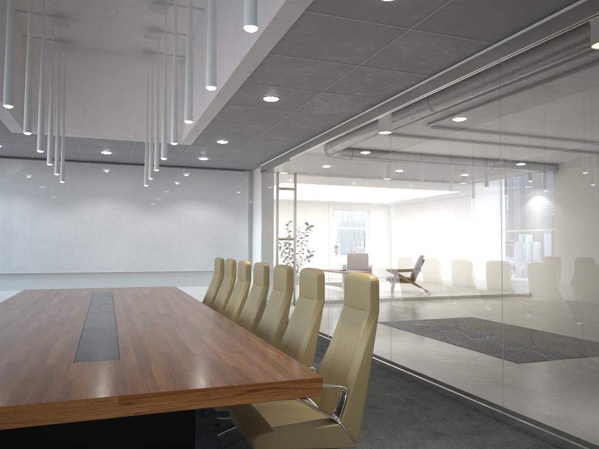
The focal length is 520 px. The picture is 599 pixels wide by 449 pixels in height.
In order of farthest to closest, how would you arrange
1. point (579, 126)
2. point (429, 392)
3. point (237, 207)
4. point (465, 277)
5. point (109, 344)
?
point (237, 207) > point (429, 392) > point (465, 277) > point (579, 126) > point (109, 344)

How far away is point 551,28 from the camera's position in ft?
14.0

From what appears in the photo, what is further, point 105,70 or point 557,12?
point 105,70

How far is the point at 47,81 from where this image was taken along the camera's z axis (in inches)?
347

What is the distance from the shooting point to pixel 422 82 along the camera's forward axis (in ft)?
19.6

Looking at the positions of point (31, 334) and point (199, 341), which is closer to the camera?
point (199, 341)

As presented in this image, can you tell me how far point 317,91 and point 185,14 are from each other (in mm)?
2686

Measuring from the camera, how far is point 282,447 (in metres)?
3.23

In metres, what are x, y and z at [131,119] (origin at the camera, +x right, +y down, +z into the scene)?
(-2.99, -1.88, 9.26)

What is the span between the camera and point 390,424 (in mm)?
4654

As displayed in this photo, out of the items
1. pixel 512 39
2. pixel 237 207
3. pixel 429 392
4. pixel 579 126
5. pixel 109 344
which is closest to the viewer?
pixel 109 344

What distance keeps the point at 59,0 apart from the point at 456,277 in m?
6.44

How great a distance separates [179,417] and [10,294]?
10.3 m

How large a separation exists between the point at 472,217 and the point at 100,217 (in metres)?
9.12

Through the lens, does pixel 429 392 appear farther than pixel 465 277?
Yes

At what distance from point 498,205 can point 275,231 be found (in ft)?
22.5

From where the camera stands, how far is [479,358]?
506 centimetres

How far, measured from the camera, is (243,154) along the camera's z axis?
10.9 metres

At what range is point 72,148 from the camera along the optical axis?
406 inches

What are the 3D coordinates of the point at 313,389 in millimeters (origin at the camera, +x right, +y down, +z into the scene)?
(74, 881, 2775)

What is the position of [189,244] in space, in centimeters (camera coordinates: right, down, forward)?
(-264, 49, 1250)

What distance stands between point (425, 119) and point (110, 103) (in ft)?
19.1

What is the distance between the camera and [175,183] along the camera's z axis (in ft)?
40.8
